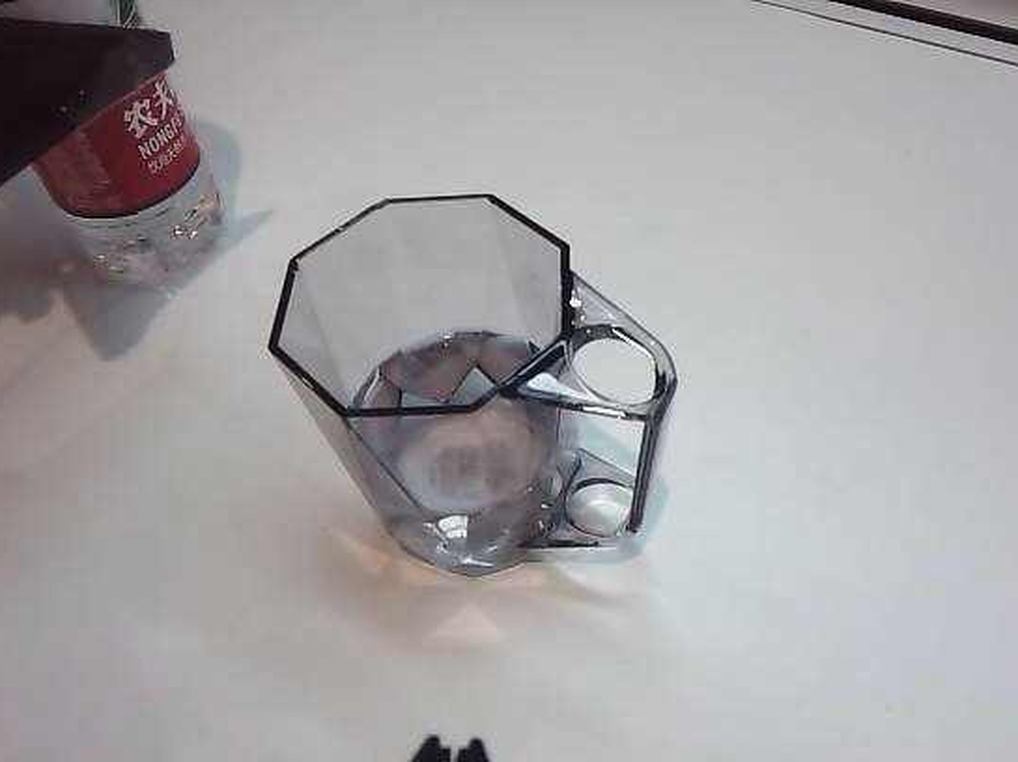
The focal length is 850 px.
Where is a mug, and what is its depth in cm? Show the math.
Location: (438, 325)
Edges: (371, 207), (597, 546)
Size in pixels = √((597 - 371)² + (546 - 207)²) = 407 px
Actual size ≈ 12.4 cm
Depth = focal length · actual size / size in pixels = 850 · 12.4 / 407 = 25.9 cm
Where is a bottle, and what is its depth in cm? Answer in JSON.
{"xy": [129, 178], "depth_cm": 33.1}
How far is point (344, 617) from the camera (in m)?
0.28
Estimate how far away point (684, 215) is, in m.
0.38
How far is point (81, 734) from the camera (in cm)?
26.5
